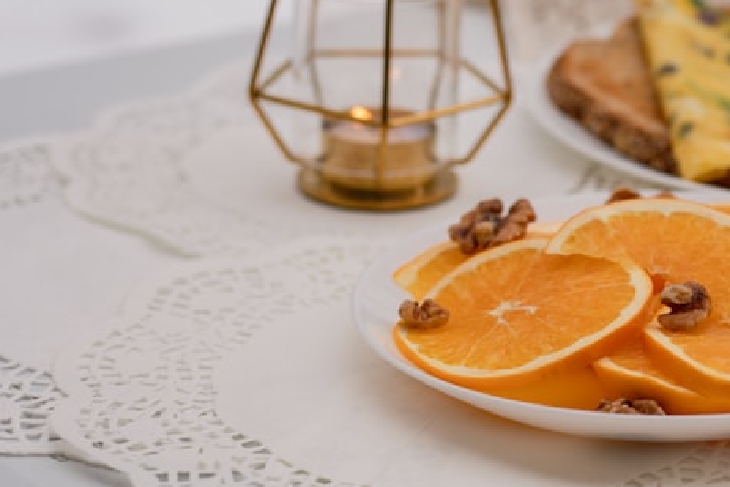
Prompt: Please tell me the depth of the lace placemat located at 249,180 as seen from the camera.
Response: Approx. 98.6 cm

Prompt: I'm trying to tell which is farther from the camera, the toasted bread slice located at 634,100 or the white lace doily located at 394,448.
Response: The toasted bread slice

